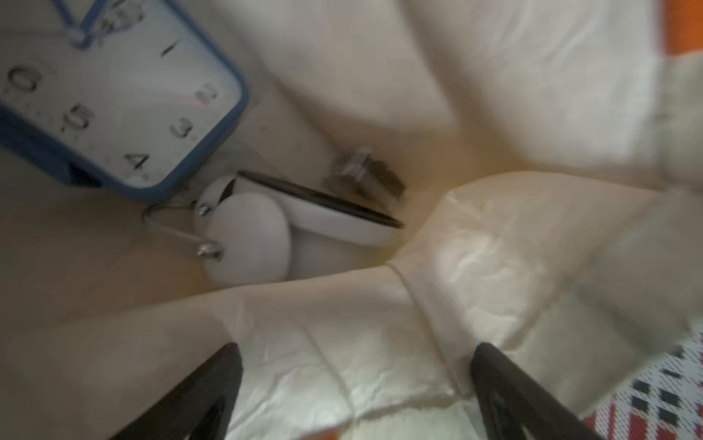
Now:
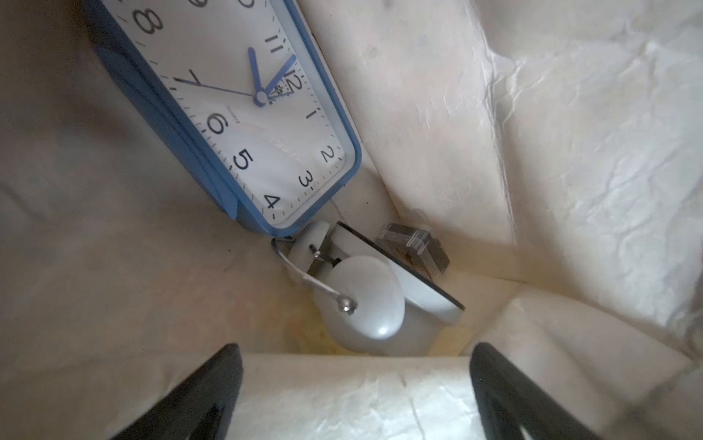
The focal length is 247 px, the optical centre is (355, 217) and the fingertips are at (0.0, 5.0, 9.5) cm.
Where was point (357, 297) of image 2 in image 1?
[222, 239]
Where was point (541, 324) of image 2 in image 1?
[473, 211]
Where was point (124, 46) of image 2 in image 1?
out of view
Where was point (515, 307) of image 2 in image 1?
[447, 201]
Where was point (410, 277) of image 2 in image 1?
[311, 206]
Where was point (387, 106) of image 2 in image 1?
[275, 18]
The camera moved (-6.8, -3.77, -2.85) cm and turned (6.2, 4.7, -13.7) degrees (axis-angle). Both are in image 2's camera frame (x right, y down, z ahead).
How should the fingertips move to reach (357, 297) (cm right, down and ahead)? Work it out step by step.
In image 1: (222, 239)
Lens distortion: small
Without the rotation = (222, 239) rotated by (-6.2, -4.7, 13.7) degrees = (189, 231)
Disparity in x = 189 − 357 = -168 px
Pixels from centre = 189 − 355 = -166 px
Depth = (focal length × move right − pixels from centre × move ahead) / disparity = (247 × (-6.8) − (-166) × (-2.85)) / (-168) = (-1679.6 − 473.1) / (-168) = -2152.7 / (-168) = 12.8 cm
Right of the camera ≈ 0.1 cm
Down from the camera ≈ 3.9 cm
From the fingertips = (right, down, depth) − fingertips = (0.1, 3.9, 12.8) − (0.0, 5.0, 9.5) = (0.1, -1.1, 3.3) cm
Between the fingers? no
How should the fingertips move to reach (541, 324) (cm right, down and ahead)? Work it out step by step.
In image 1: (473, 211)
Lens distortion: small
Without the rotation = (473, 211) rotated by (-6.2, -4.7, 13.7) degrees = (445, 262)
Disparity in x = 445 − 541 = -96 px
Pixels from centre = 445 − 355 = 90 px
Depth = (focal length × move right − pixels from centre × move ahead) / disparity = (247 × (-6.8) − 90 × (-2.85)) / (-96) = (-1679.6 − (-256.5)) / (-96) = -1423.1 / (-96) = 14.8 cm
Right of the camera ≈ 11.2 cm
Down from the camera ≈ 6.0 cm
From the fingertips = (right, down, depth) − fingertips = (11.2, 6.0, 14.8) − (0.0, 5.0, 9.5) = (11.2, 1.0, 5.3) cm
Between the fingers? no
